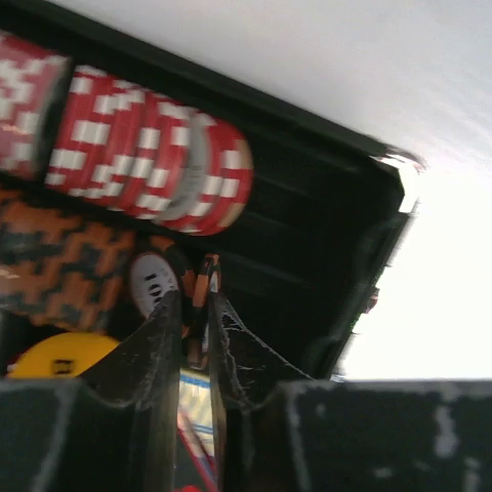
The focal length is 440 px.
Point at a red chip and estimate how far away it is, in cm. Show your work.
Location: (165, 176)
Edge pixels: (151, 217), (175, 102)
Size in the image = √((175 − 151)² + (217 − 102)²) = 117 px
Physical size ≈ 3.5 cm
Distance = focal length × physical size ÷ size in the image = 440 × 3.5 ÷ 117 = 13.2 cm
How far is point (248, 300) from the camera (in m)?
0.162
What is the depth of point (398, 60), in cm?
16.5
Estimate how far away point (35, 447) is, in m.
0.031
